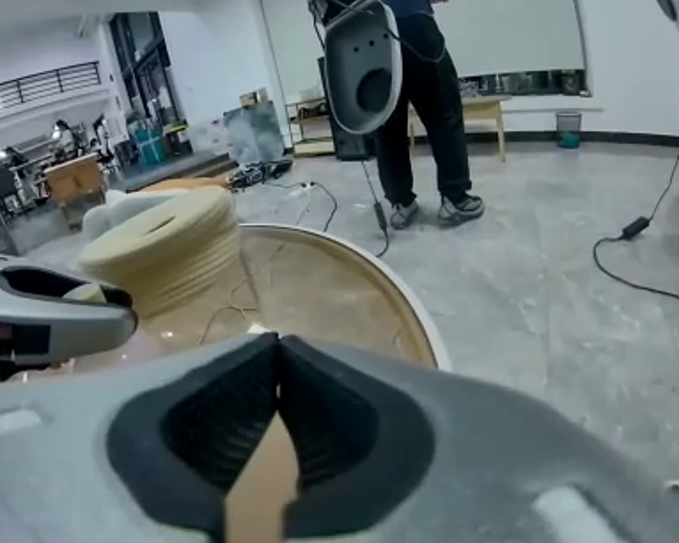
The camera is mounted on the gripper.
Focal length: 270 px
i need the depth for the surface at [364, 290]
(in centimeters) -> Approximately 32.6cm.
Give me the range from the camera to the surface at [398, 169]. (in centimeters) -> Approximately 122.0cm.
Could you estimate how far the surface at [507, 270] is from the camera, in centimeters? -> Approximately 94.6cm.
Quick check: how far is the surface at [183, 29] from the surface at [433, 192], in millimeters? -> Approximately 4913mm.
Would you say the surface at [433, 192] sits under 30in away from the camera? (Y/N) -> N.
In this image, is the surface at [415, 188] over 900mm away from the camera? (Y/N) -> Y.
